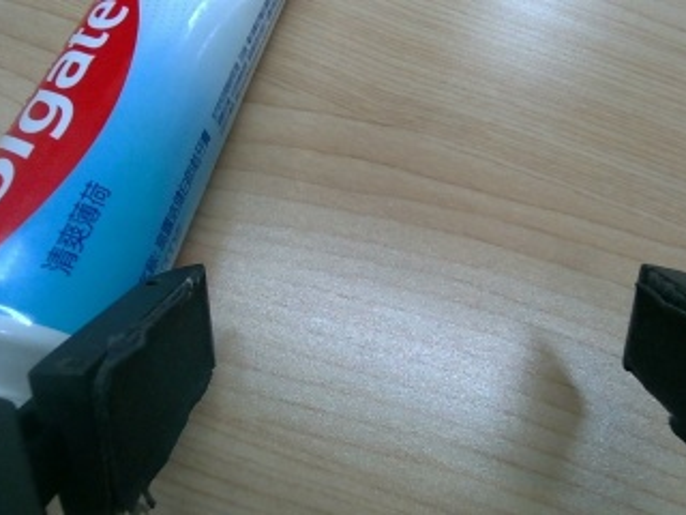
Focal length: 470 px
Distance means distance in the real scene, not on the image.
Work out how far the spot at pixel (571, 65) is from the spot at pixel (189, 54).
Around 118 millimeters, point to point.

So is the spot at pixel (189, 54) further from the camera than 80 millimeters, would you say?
yep

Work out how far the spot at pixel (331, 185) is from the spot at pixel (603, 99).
I get 93 millimeters.

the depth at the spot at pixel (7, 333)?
It's about 76 millimeters away.

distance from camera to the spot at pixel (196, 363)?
That's 82 millimeters.

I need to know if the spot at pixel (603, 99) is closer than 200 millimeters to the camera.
yep

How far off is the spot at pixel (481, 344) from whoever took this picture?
I'd say 113 millimeters.

